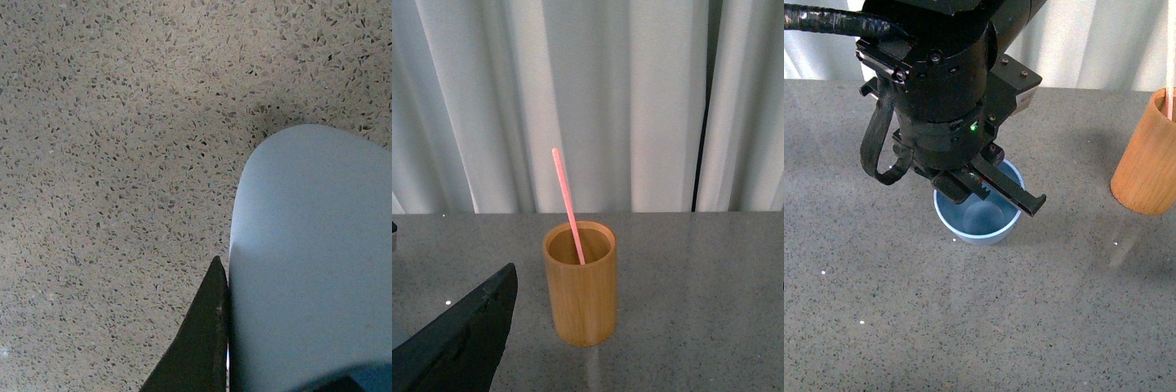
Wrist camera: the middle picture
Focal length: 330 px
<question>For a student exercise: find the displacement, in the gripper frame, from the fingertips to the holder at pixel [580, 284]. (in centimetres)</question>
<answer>4.7 cm left, 17.3 cm down and 17.0 cm forward, relative to the hand.</answer>
